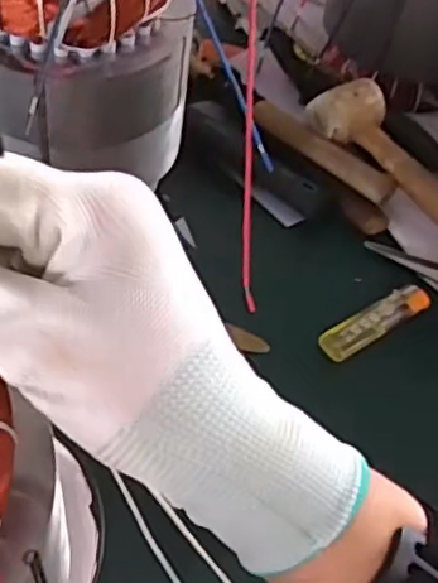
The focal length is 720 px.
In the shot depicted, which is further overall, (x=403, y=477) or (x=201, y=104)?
(x=201, y=104)

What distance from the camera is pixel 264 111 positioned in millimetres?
623

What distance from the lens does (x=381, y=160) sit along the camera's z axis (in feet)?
1.990

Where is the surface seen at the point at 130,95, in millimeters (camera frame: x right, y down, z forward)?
(-57, -121, 480)

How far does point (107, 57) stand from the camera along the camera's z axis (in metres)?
0.470

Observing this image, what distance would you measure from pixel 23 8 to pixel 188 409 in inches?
13.44

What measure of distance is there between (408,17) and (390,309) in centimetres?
25.6

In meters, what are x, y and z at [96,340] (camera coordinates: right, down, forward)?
(-0.032, 0.013, 0.188)

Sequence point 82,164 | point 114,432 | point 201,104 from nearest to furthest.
1. point 114,432
2. point 82,164
3. point 201,104

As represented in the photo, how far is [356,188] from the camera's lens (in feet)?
1.941

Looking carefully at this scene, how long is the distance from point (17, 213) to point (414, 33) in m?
0.544

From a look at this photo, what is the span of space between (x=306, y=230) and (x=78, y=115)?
20.5 centimetres

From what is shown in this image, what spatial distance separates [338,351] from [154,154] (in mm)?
189

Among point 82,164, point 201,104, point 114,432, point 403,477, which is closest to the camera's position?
point 114,432

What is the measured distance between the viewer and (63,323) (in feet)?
0.620

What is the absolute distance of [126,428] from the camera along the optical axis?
0.194 meters

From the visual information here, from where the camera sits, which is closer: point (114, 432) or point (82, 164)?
point (114, 432)

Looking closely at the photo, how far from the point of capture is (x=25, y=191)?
0.192 metres

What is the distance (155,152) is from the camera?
52.9 centimetres

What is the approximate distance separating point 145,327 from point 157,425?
2.7 cm

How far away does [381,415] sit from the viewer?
61.1 cm

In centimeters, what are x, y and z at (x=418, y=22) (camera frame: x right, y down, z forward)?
(15.8, -21.2, 64.8)

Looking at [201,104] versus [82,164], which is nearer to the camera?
[82,164]
